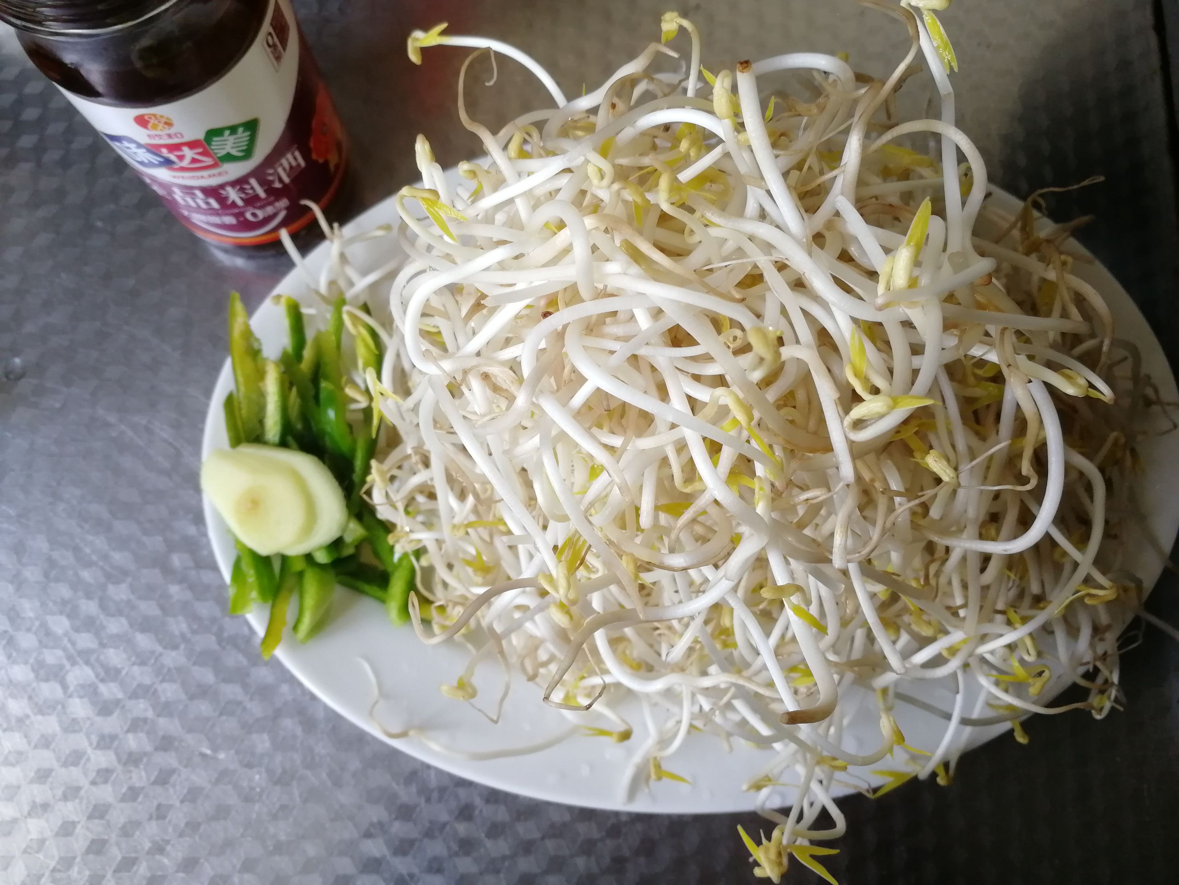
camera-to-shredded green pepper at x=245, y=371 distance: 302 mm
